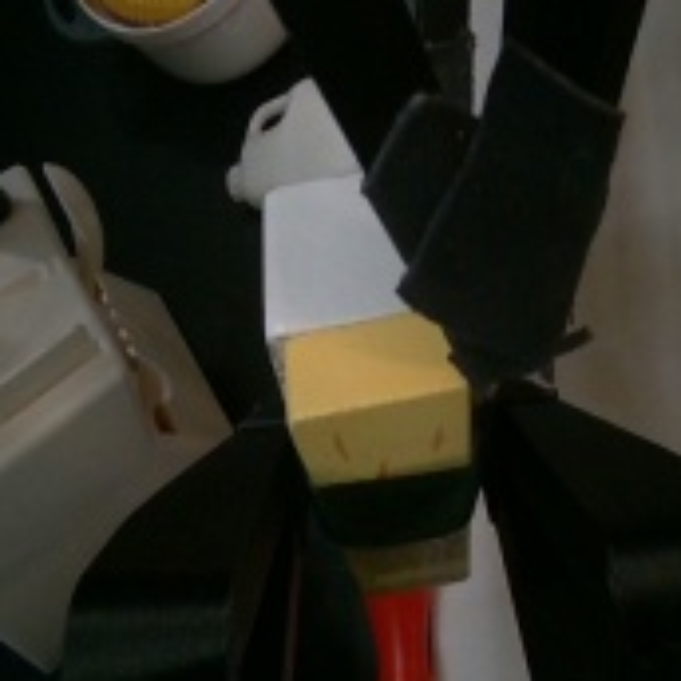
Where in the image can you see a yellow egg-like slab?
(378, 405)

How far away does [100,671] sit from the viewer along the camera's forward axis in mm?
73

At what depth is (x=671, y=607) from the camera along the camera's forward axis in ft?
0.233

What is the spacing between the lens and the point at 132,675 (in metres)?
0.073

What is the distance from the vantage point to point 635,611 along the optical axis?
7.1 centimetres
